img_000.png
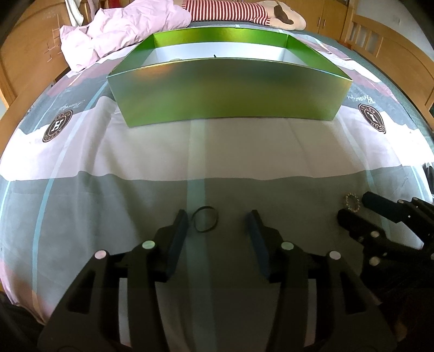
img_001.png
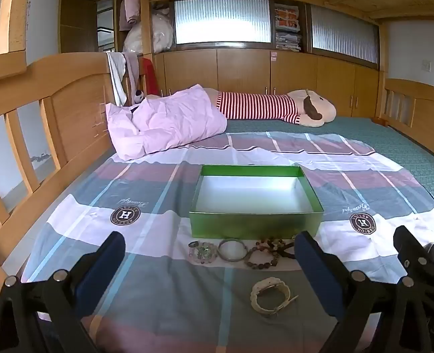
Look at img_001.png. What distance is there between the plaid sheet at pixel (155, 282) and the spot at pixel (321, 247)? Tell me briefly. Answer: About 34.0 centimetres apart.
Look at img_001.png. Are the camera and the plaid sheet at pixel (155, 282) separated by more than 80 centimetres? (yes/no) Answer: No.
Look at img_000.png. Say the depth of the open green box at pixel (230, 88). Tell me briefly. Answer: Roughly 14.7 centimetres from the viewpoint.
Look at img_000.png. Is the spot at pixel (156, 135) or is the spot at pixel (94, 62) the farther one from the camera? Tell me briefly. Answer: That would be the spot at pixel (94, 62).
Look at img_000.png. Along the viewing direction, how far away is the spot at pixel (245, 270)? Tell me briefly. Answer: Approximately 10.2 centimetres.
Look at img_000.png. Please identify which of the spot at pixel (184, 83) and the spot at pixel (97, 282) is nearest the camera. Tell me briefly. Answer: The spot at pixel (97, 282), it seems.
